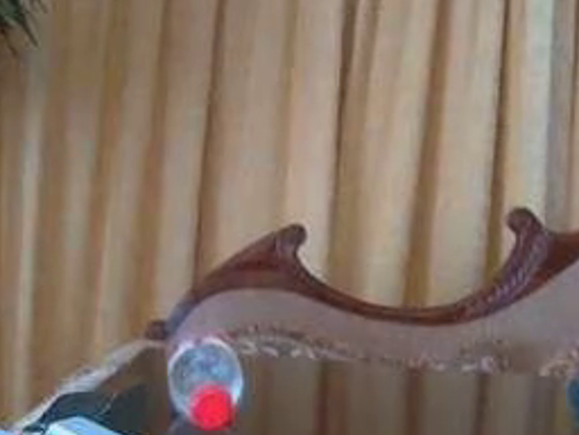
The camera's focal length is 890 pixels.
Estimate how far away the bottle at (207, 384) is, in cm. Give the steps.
True span: about 6.2 cm
Opposite edges: (168, 384), (243, 384)
Span in pixels = 243 - 168 = 75 px
Distance from the camera = focal length * true span / span in pixels = 890 * 6.2 / 75 = 73.6 cm
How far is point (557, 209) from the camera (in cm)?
266.2
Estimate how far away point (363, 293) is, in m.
2.70
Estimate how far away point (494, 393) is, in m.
0.88
